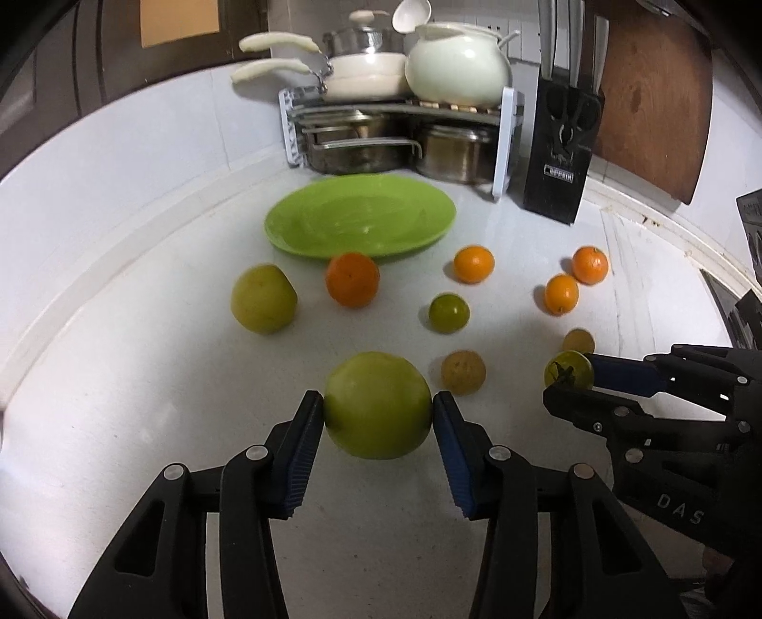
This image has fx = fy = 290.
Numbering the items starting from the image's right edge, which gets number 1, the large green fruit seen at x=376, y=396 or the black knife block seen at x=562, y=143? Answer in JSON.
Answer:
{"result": "the black knife block"}
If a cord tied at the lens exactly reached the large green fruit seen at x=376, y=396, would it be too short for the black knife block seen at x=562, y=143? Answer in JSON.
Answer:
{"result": "yes"}
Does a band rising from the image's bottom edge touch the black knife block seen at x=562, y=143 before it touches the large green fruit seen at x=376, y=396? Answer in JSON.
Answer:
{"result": "no"}
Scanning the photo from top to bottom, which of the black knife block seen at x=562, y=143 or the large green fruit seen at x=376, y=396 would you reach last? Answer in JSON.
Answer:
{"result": "the large green fruit"}
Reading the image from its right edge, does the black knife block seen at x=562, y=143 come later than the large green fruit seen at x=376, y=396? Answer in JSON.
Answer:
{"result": "no"}
